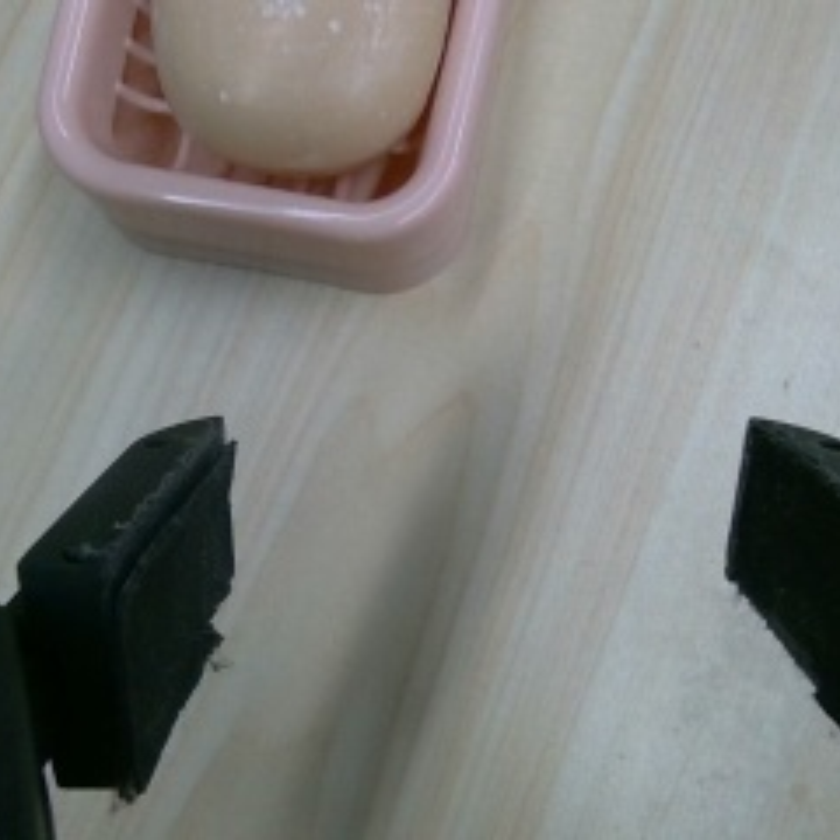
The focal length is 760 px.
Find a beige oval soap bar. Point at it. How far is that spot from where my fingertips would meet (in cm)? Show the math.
Where the fingertips would meet: pixel (485, 463), depth ≈ 11.2 cm
Beige oval soap bar: pixel (295, 78), depth ≈ 13.4 cm
Ahead = object depth − fingertip depth = 13.4 − 11.2 = 2.2 cm
Right of the fingertips ≈ -3.1 cm
Down from the fingertips ≈ -6.7 cm
Distance = √(ahead² + right² + down²) = √(2.2² + (-3.1)² + (-6.7)²) = 7.7 cm
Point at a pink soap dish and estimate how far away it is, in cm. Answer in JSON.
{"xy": [362, 232], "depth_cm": 14.1}
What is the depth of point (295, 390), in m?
0.171
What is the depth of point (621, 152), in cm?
17.4
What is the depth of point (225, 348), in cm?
17.3
